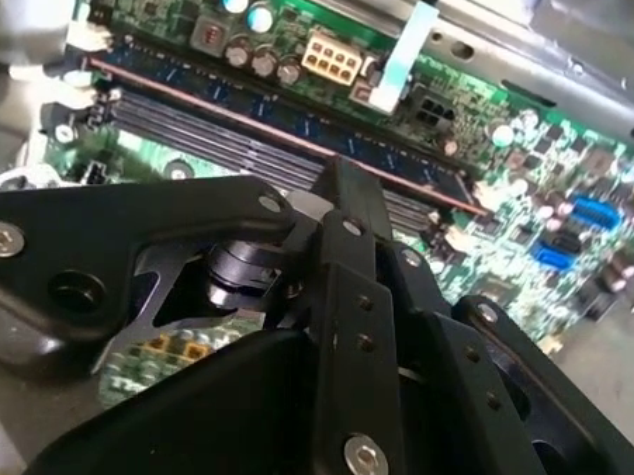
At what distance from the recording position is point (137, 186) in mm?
95

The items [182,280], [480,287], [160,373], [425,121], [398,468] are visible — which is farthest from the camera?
[160,373]

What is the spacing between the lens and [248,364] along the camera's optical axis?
8.0 centimetres

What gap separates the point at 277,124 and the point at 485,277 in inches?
4.92

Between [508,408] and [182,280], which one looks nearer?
[508,408]

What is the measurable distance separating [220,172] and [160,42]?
0.052m

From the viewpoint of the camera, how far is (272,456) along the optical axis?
68 millimetres

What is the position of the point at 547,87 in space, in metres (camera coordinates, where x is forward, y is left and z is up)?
(0.211, -0.090, 0.058)

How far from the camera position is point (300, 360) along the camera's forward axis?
0.084 meters

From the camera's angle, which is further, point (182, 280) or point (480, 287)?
point (480, 287)

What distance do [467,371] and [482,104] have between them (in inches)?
5.59

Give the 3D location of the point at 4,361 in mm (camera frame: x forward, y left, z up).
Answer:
(67, 37, -15)

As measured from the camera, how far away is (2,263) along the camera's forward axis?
68mm

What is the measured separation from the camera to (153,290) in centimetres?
9.5

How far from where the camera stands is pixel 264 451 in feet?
0.224

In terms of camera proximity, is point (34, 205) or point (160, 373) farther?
point (160, 373)

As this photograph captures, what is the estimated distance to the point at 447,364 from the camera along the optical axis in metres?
0.087

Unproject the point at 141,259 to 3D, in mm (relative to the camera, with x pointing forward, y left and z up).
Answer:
(86, 27, -3)

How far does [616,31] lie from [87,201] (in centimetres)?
14.4

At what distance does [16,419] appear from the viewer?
0.208 ft

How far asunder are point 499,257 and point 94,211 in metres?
0.194

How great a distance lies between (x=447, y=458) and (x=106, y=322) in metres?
0.049

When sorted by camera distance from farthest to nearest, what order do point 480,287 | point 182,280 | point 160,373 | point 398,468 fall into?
point 160,373
point 480,287
point 182,280
point 398,468
